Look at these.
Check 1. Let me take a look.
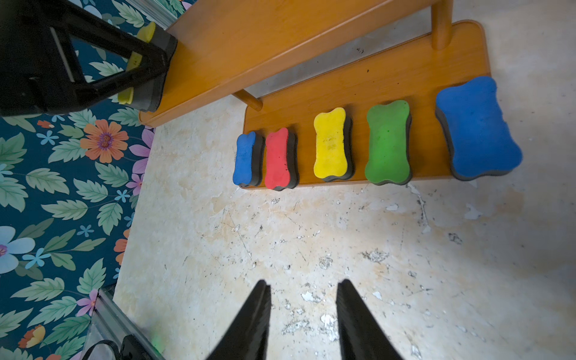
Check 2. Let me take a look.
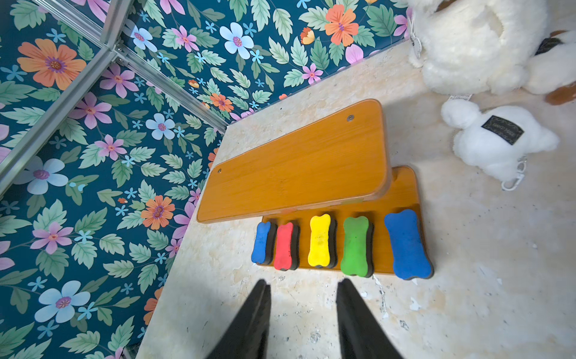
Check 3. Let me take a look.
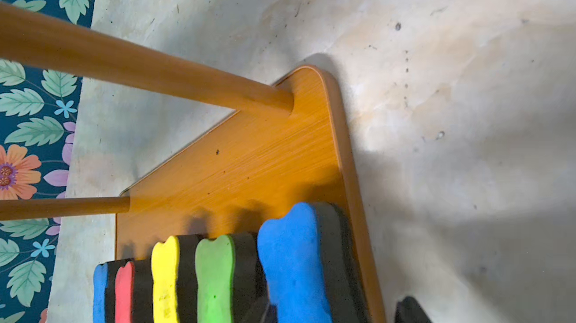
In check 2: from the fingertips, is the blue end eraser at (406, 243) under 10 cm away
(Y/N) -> N
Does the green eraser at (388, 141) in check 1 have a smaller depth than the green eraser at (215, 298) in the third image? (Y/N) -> N
